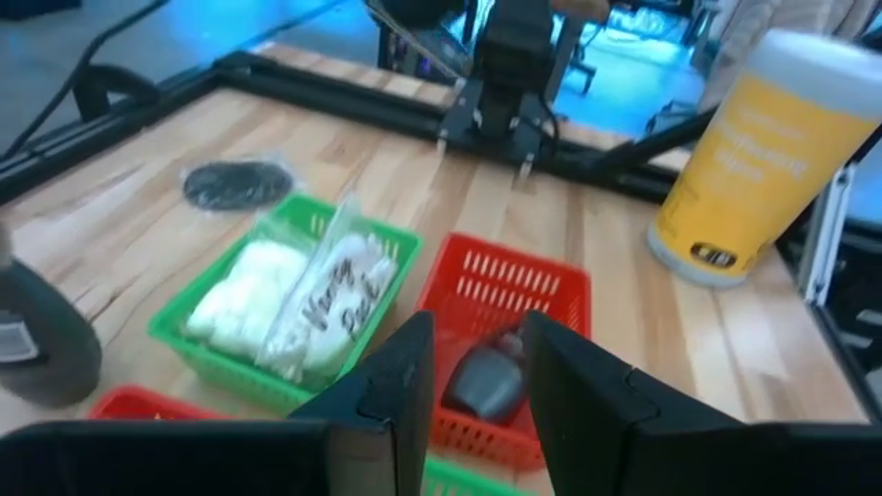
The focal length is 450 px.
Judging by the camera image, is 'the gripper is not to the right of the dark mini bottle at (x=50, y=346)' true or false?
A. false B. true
A
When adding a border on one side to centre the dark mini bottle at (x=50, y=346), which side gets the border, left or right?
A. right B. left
B
